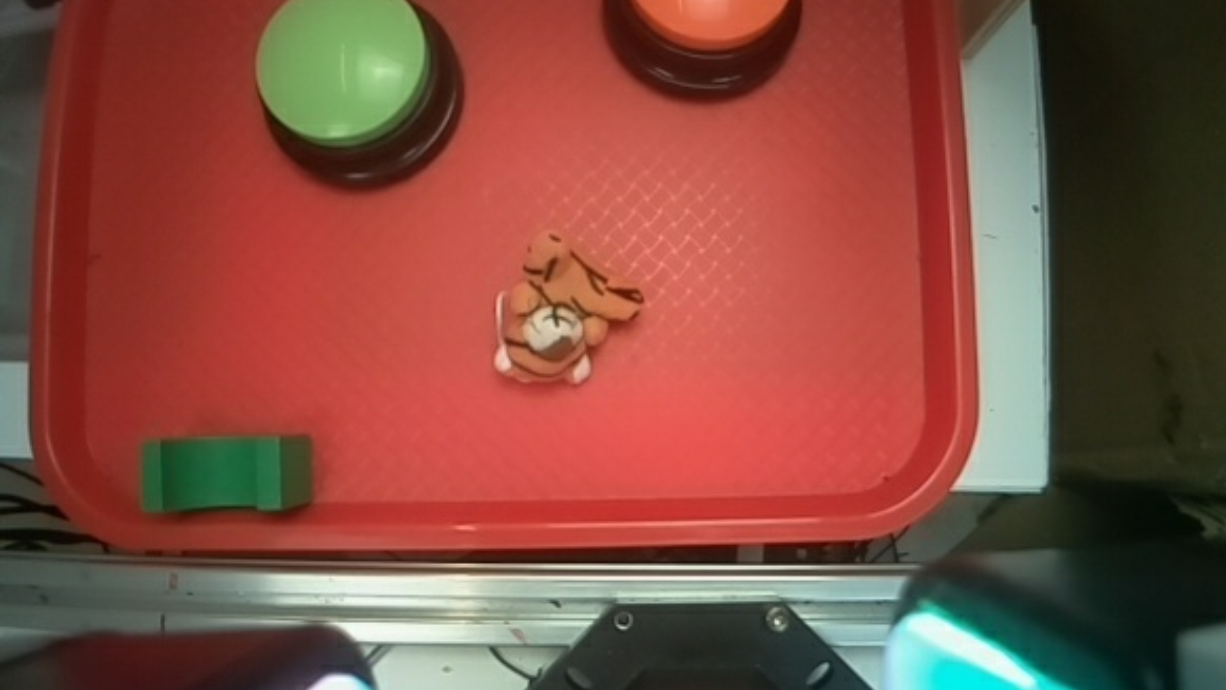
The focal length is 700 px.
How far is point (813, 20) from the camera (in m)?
0.306
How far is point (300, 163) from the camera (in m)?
0.291
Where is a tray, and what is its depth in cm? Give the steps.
Position in the image: (929, 224)
Endpoints: (39, 229), (969, 229)
Span in pixels = 969 - 39 = 930 px
Actual span ~ 40.5 cm
Distance = focal length * actual span / span in pixels = 700 * 40.5 / 930 = 30.5 cm
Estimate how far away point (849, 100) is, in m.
0.305
